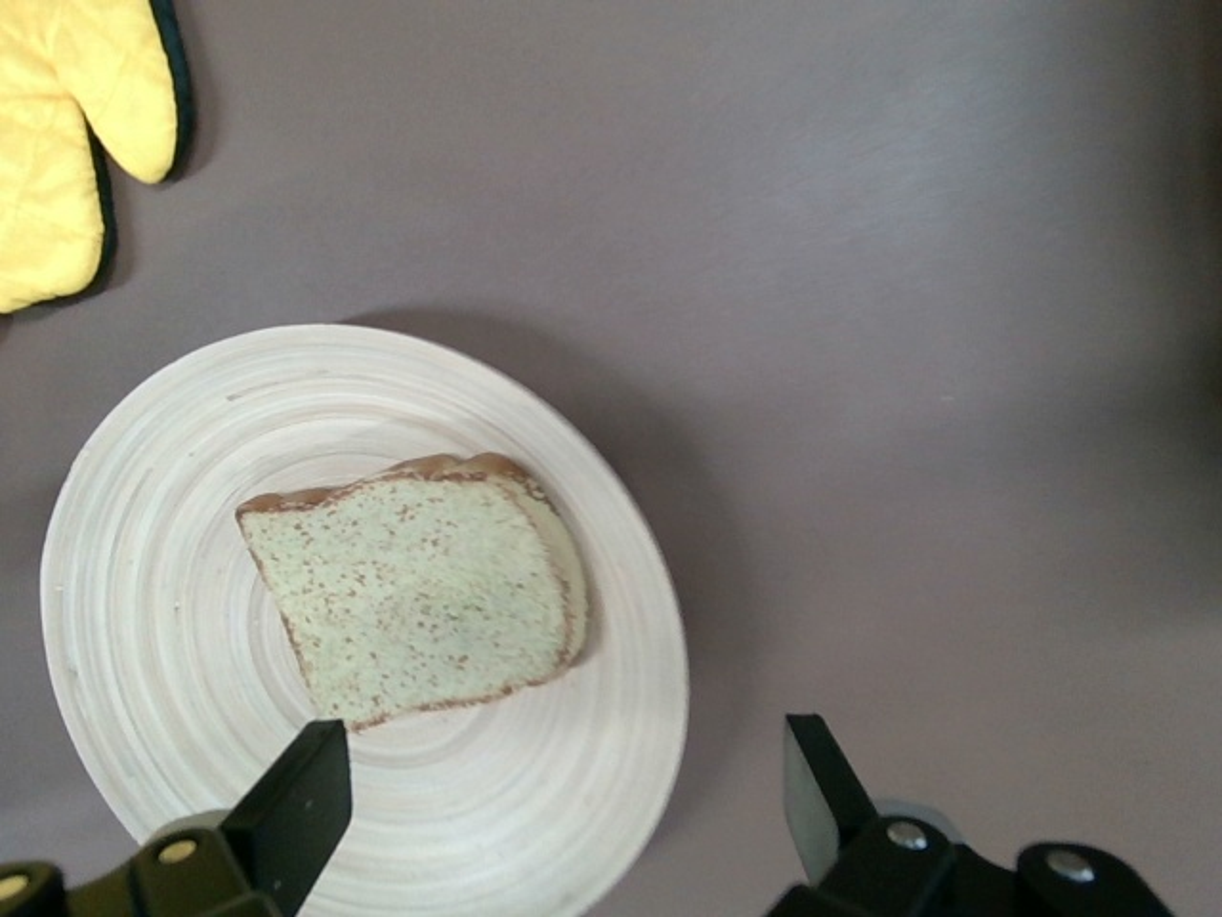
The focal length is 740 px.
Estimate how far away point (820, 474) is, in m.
0.319
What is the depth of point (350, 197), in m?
0.328
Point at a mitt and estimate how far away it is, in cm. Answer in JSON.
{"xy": [69, 132], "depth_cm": 32.7}
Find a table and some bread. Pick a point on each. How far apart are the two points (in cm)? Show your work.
Table: pixel (919, 287), depth ≈ 29.9 cm
Bread: pixel (422, 593), depth ≈ 32.0 cm
Gap across the image ≈ 24.3 cm
Depth gap = 32.0 − 29.9 = 2.1 cm
Straight-line distance = √(gap across the image² + depth gap²) = √(24.3² + 2.1²) = 24.4 cm
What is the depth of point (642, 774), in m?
0.319
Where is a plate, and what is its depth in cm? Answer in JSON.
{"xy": [172, 648], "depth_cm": 35.5}
